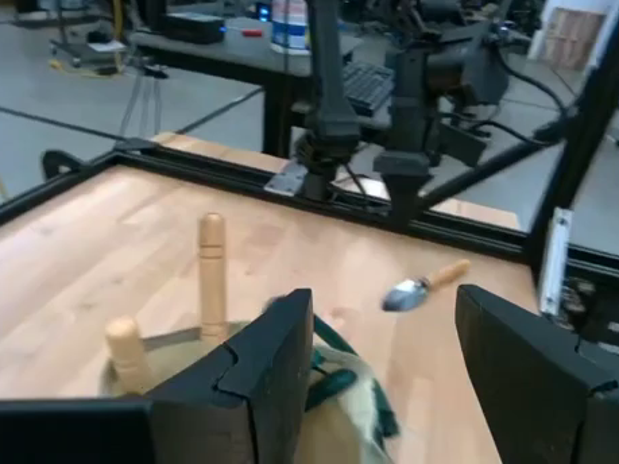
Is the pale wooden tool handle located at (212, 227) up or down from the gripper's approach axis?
down
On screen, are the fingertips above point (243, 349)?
yes
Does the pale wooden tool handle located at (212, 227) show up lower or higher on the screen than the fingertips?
higher
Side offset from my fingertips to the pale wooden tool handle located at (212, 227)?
left 3.6 inches
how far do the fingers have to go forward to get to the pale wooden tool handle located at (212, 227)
about 6.2 inches
